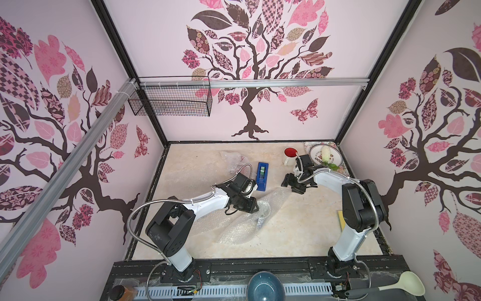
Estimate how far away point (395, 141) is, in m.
0.808
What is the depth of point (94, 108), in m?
0.685
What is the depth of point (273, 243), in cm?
82.5
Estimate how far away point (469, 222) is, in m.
0.552
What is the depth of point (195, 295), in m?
0.705
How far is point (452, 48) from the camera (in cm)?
58.9
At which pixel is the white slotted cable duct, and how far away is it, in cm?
(231, 290), 71.4 cm
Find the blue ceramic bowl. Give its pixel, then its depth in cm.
(263, 286), 71.0 cm
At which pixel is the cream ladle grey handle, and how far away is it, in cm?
(410, 282), 71.4 cm
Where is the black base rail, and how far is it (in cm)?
(385, 273), 74.5 cm
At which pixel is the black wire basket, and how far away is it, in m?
(187, 100), 0.806 m
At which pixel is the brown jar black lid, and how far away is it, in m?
(123, 294), 0.631 m
